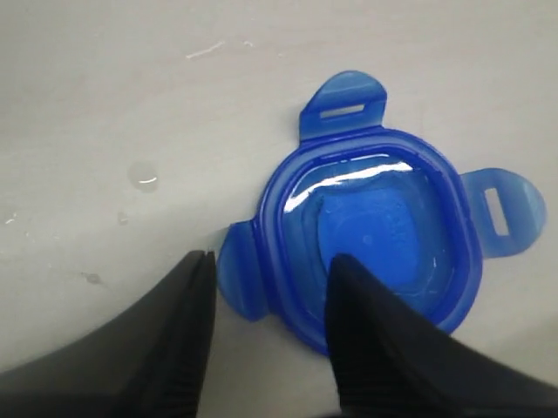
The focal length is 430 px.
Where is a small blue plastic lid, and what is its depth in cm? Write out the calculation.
Location: (364, 191)
Edges: (273, 174), (471, 305)
Size in the image = √((471 − 273)² + (305 − 174)²) = 237 px
Actual size ≈ 8.8 cm
Distance from the camera = focal length × actual size ÷ size in the image = 430 × 8.8 ÷ 237 = 16.0 cm
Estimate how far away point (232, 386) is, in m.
0.16
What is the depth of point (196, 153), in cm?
16.8
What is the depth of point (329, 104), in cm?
15.9
